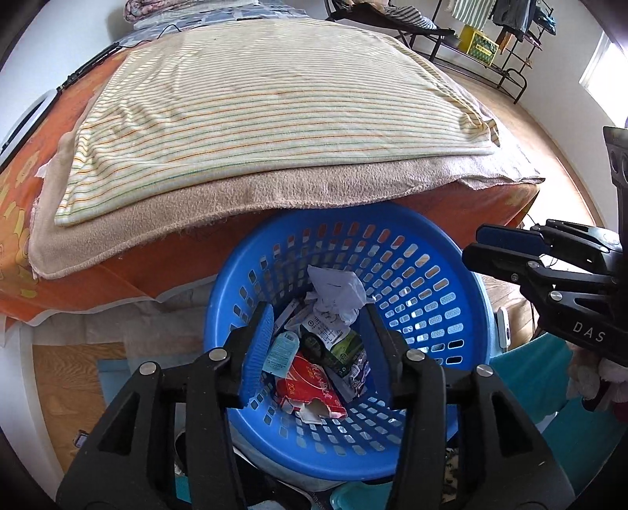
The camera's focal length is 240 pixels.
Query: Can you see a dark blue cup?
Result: no
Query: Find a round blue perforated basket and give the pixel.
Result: (432, 290)
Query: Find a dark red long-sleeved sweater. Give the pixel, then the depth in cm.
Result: I can't find the dark red long-sleeved sweater in this picture.
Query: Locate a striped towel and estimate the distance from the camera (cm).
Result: (275, 98), 18.9 cm
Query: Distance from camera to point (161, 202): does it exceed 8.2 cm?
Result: yes
